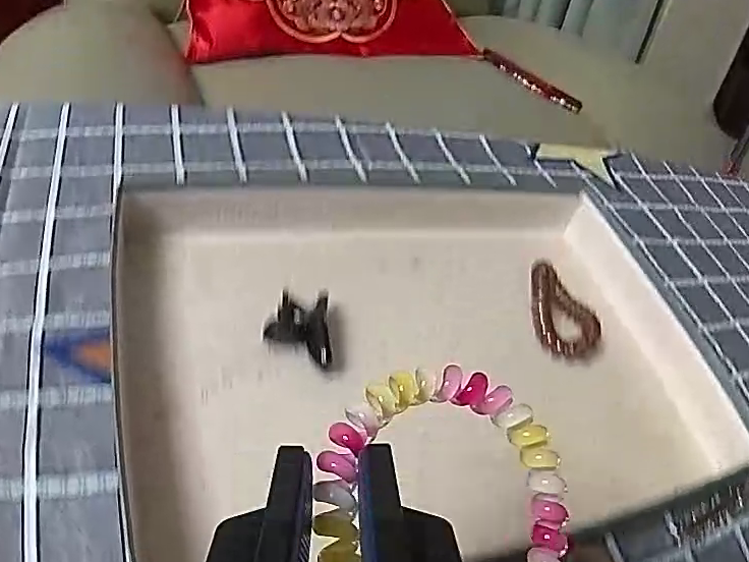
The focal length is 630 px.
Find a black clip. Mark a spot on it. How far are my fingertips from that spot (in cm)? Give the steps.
Where the fingertips would meet: pixel (336, 465), depth ≈ 13.1 cm
Black clip: pixel (298, 325), depth ≈ 28.7 cm
Forward = object depth - fingertip depth = 28.7 - 13.1 = 15.6 cm
Right of the fingertips ≈ -1.7 cm
Down from the fingertips ≈ -2.4 cm
Distance = sqrt(forward^2 + right^2 + down^2) = sqrt(15.6^2 + (-1.7)^2 + (-2.4)^2) = 15.9 cm
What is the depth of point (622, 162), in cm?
51.1
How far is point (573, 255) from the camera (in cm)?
39.1
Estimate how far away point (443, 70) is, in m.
0.786
